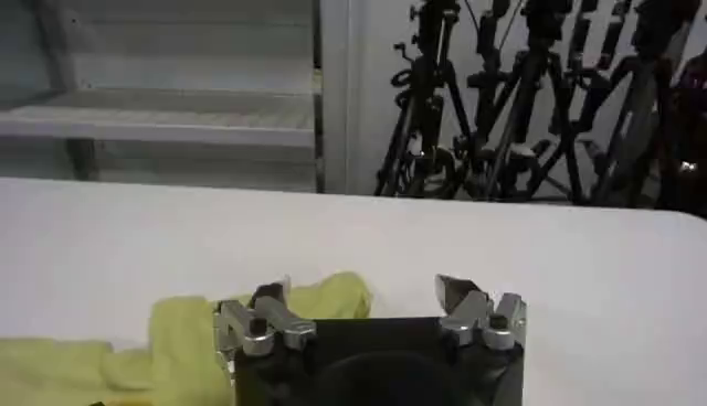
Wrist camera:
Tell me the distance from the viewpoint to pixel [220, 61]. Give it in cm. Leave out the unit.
114.2
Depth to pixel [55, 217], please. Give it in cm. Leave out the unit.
36.0
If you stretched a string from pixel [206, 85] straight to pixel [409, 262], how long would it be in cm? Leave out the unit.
111.5
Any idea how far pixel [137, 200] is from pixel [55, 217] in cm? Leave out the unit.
7.3
